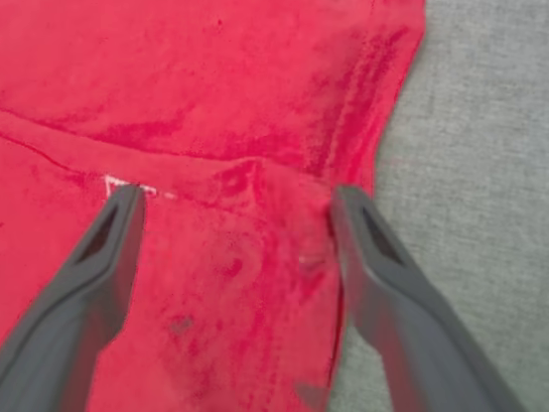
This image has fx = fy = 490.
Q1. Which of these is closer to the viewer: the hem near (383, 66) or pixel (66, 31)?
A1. hem near (383, 66)

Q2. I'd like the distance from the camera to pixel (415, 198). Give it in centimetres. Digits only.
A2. 15.0

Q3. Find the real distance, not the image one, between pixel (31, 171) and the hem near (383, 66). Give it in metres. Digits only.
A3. 0.129

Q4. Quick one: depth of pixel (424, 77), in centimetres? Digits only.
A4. 16.3

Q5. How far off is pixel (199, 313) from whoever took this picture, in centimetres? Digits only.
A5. 14.4

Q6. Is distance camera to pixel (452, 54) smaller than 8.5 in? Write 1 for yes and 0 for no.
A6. 1

